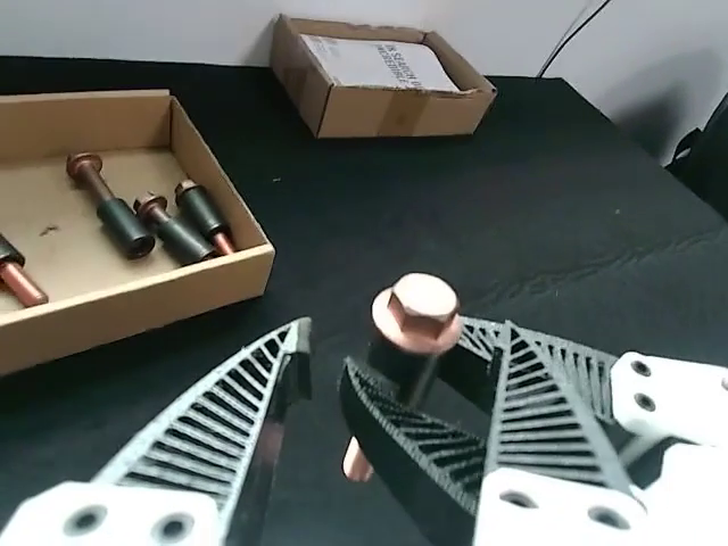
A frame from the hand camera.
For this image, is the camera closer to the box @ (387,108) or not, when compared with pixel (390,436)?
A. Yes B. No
B

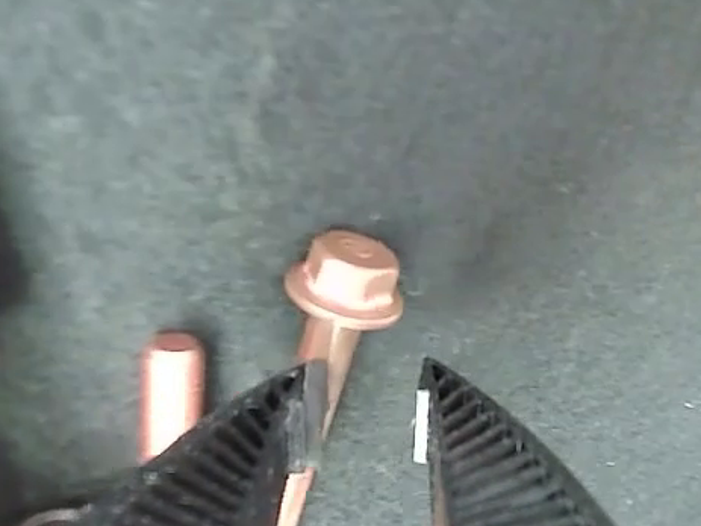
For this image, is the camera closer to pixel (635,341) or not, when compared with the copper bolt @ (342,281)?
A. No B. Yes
A

